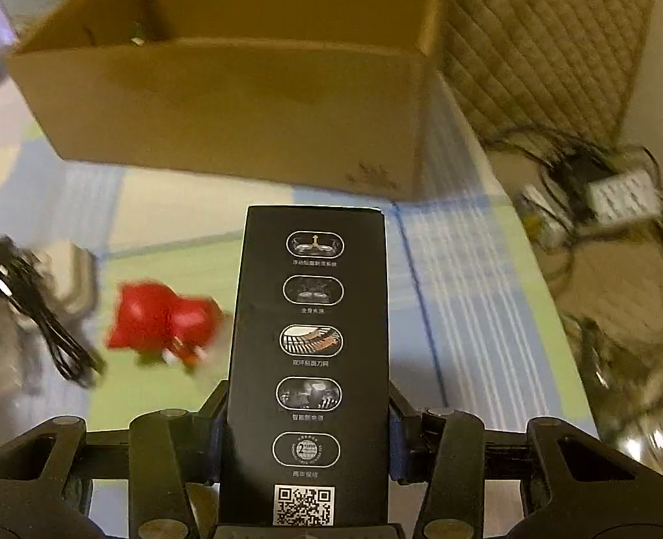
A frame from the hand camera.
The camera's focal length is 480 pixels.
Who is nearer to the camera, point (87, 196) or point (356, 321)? point (356, 321)
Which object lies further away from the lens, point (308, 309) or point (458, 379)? point (458, 379)
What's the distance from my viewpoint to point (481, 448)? 7.9 cm
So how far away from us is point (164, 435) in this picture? 8.2 cm
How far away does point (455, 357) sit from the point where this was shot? 28.7 cm
